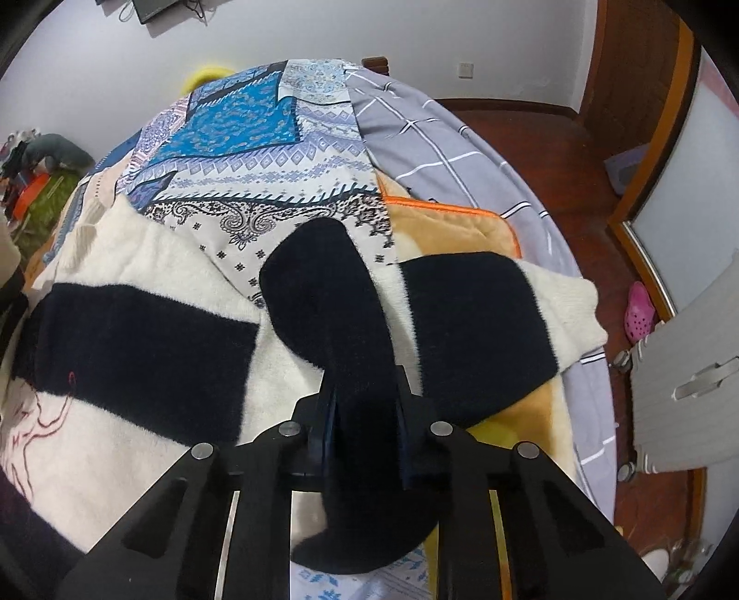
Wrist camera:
**So which is further, point column 350, row 542 or point column 595, row 409?
[A] point column 595, row 409 [B] point column 350, row 542**
A

**So which is further, point column 582, row 285 or point column 477, row 419?
[A] point column 582, row 285 [B] point column 477, row 419**
A

**Along the viewing direction, how far away is point column 149, row 327?
[A] 15.6 centimeters [B] 56.7 centimeters [C] 8.1 centimeters [D] 29.7 centimeters**
A

**Guess how far point column 263, row 417 is from the lens.
[A] 78.2 centimeters [B] 15.3 centimeters [C] 45.4 centimeters [D] 26.4 centimeters**
B

